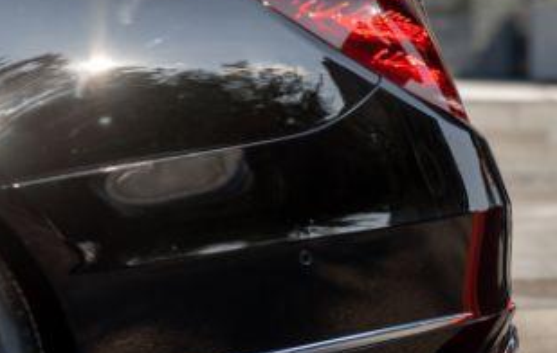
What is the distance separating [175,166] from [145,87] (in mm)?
131

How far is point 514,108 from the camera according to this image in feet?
33.1

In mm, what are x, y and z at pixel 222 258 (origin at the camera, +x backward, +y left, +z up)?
(-2609, 87, -129)

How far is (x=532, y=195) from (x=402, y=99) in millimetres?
5946

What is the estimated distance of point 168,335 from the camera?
2.61 meters

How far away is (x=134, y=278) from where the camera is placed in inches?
101

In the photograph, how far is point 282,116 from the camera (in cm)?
265

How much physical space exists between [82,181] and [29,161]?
8cm

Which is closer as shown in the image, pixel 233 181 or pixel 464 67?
pixel 233 181

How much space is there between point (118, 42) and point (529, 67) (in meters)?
14.1

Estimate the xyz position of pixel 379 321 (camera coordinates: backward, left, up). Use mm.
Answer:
(-2763, -168, -242)

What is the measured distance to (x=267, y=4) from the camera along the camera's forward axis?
2.68m

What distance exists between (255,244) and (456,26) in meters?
14.0

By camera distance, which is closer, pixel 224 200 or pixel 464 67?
pixel 224 200

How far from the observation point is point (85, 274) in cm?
255

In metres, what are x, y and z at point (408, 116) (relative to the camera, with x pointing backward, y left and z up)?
(-2.77, -0.22, 0.10)

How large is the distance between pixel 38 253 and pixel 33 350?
156mm

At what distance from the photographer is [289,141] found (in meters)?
2.65

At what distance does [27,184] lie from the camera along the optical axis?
2.52 meters

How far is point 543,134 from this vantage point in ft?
32.5
